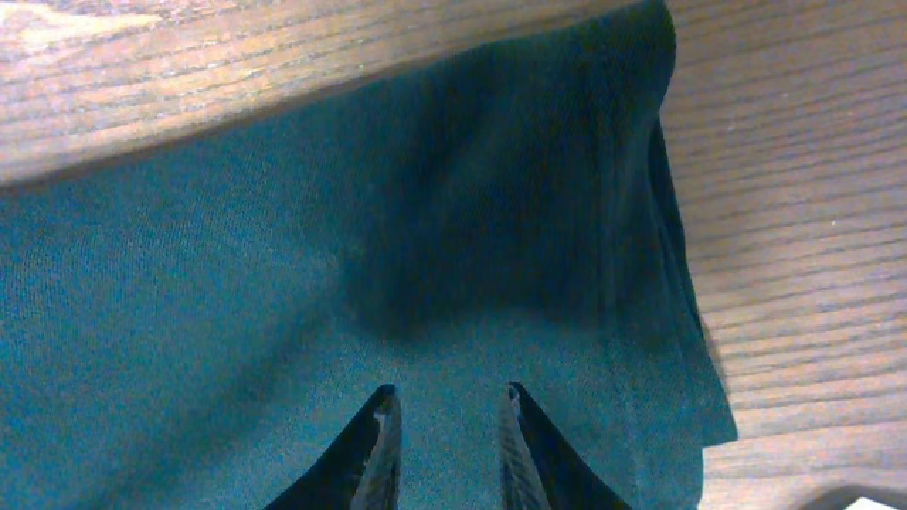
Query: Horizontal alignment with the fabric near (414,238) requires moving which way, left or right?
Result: left
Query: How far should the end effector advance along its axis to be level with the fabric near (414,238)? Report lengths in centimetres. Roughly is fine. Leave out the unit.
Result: 5
